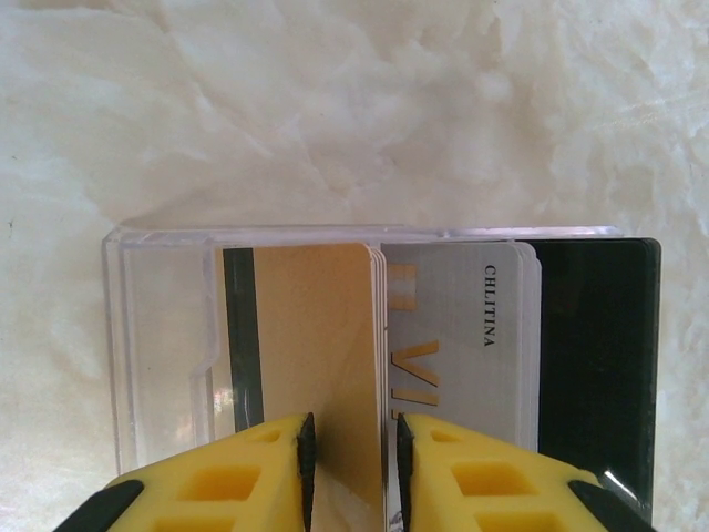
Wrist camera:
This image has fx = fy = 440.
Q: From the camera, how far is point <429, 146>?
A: 15.8 cm
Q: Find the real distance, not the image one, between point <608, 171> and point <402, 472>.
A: 18.9 cm
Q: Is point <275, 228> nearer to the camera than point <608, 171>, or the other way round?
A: point <275, 228>
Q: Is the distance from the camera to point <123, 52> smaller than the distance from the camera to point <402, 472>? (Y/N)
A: N
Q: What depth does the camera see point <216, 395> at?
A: 12.8 cm
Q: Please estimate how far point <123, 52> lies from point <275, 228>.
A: 6.0 cm
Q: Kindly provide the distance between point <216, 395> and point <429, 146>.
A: 11.0 cm
